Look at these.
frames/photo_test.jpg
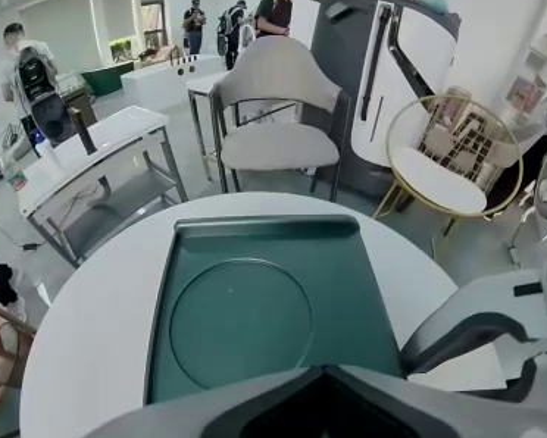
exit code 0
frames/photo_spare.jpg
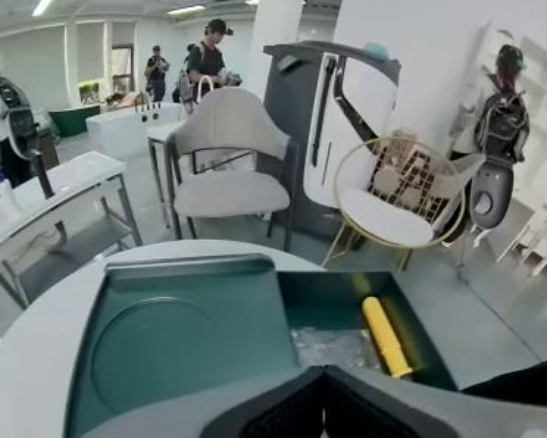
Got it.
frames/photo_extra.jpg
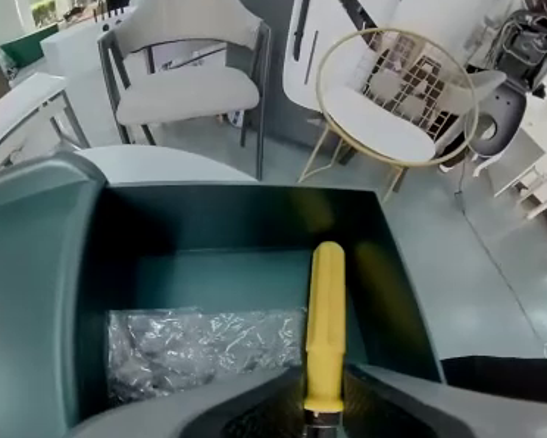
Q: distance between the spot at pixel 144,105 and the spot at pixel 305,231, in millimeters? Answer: About 742 mm.
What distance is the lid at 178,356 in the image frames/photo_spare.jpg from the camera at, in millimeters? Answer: About 123 mm.
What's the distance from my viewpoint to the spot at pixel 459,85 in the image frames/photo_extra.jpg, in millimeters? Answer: About 639 mm.
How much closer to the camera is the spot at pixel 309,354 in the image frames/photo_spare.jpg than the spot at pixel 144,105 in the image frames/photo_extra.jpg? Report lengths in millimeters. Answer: 460 mm.
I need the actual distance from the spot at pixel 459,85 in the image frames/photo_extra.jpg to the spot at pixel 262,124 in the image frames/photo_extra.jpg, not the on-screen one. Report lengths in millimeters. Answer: About 791 mm.
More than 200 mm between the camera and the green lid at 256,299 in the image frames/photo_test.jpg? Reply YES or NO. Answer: NO.
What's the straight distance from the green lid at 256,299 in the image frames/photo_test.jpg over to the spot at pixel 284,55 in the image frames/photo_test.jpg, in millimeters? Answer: About 1076 mm.
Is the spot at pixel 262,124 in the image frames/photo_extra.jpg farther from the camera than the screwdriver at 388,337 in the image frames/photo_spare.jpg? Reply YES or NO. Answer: YES.
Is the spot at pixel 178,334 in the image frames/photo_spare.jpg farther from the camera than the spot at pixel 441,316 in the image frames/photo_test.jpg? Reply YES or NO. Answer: YES.
